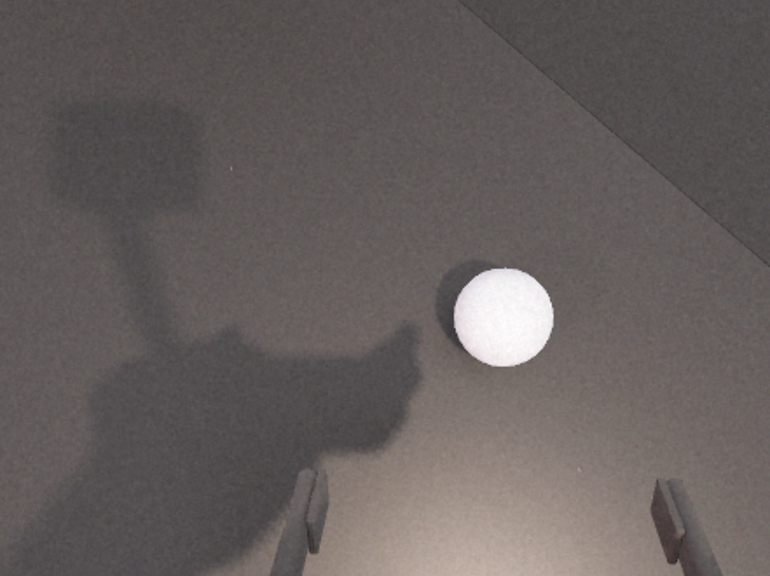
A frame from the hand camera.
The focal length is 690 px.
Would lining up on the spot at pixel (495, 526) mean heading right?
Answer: Yes.
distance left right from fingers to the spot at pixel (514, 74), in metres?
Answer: Right by 0.022 m.
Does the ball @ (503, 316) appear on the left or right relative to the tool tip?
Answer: Right.
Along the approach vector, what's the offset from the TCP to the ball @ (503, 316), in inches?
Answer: 5.1 in.
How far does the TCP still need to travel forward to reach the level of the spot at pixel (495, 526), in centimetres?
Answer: 10.8 cm.
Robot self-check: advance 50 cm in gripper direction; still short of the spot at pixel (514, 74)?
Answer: No.
